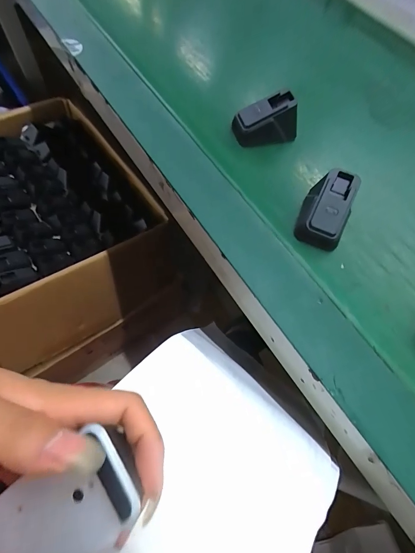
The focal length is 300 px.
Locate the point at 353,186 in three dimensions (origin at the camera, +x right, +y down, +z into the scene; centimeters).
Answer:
(13.0, -8.0, 27.1)

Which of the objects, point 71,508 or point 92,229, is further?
point 92,229

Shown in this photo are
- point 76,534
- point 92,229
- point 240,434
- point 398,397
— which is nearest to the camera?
point 76,534

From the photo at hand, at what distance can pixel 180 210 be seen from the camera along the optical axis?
31.4 centimetres

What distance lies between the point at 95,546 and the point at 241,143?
13.49 inches

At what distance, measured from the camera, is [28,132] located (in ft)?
2.200

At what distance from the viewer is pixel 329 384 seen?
0.228 meters

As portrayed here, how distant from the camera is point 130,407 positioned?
0.152 metres

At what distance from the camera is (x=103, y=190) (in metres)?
0.679

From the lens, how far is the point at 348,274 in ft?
0.896

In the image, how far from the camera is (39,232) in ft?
2.034

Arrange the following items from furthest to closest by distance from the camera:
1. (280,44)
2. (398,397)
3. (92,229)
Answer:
1. (280,44)
2. (92,229)
3. (398,397)

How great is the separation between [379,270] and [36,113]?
798mm

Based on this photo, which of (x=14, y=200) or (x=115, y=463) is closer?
(x=115, y=463)

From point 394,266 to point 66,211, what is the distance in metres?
0.604

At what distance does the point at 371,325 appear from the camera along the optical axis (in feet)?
0.831

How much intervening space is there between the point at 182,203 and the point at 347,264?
16.7cm

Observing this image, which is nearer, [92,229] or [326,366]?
[326,366]

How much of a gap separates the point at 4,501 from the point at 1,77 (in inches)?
51.98

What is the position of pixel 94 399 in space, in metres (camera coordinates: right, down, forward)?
(-0.056, 0.060, 0.149)

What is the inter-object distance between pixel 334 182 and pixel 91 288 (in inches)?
20.86

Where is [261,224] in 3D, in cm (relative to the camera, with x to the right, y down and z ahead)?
(5.0, -4.8, 28.1)

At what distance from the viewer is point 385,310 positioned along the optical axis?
0.260 metres
